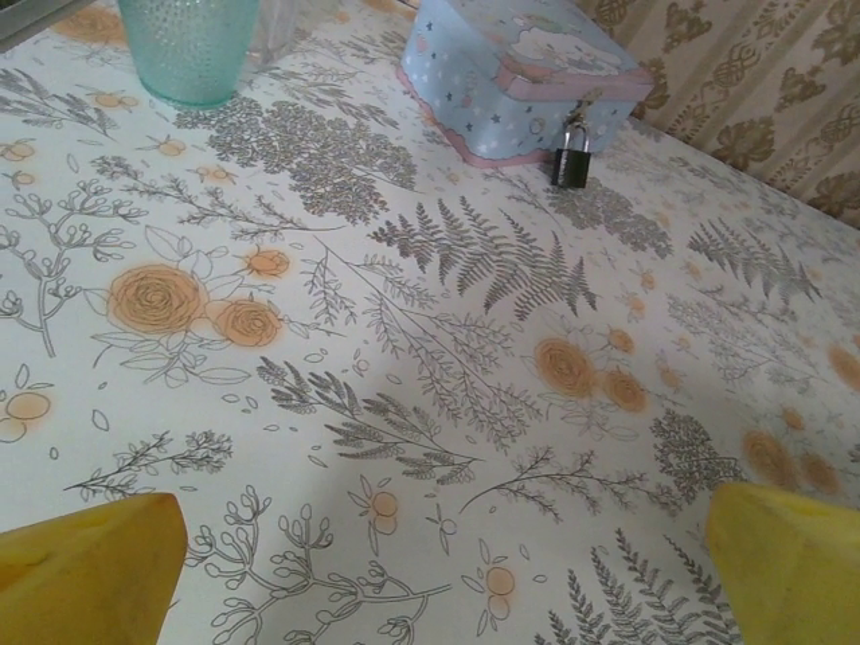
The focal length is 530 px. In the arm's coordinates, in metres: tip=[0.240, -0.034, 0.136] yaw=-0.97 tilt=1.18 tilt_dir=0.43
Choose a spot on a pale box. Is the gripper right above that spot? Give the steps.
Pale box: pixel (518, 74)
Where the gripper would land: (309, 631)
Gap right in the image ≈ 0.072 m
Gap up in the image ≈ 0.306 m
Image right, in the arm's axes = (cos(yaw), sin(yaw)) = (cos(-0.97), sin(-0.97)) = (0.565, -0.825)
Image up, in the arm's axes = (-sin(yaw), cos(yaw)) = (0.825, 0.565)
Move = gap right * image right + gap up * image up = 0.072 * (0.565, -0.825) + 0.306 * (0.825, 0.565) = (0.293, 0.113) m
New position = tip + move = (0.240, -0.034) + (0.293, 0.113) = (0.533, 0.079) m
Distance to move = sqrt(0.293^2 + 0.113^2) = 0.314 m
Lined up (within 0.02 m)? 0.314 >= 0.02, so no
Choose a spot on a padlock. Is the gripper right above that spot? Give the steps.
Padlock: pixel (571, 151)
Where the gripper would land: (309, 631)
Gap right in the image ≈ 0.149 m
Gap up in the image ≈ 0.332 m
Image right, in the arm's axes = (cos(yaw), sin(yaw)) = (cos(-0.97), sin(-0.97)) = (0.565, -0.825)
Image up, in the arm's axes = (-sin(yaw), cos(yaw)) = (0.825, 0.565)
Move = gap right * image right + gap up * image up = 0.149 * (0.565, -0.825) + 0.332 * (0.825, 0.565) = (0.358, 0.065) m
New position = tip + move = (0.240, -0.034) + (0.358, 0.065) = (0.598, 0.031) m
Distance to move = sqrt(0.358^2 + 0.065^2) = 0.364 m
Lined up (within 0.02 m)? 0.364 >= 0.02, so no
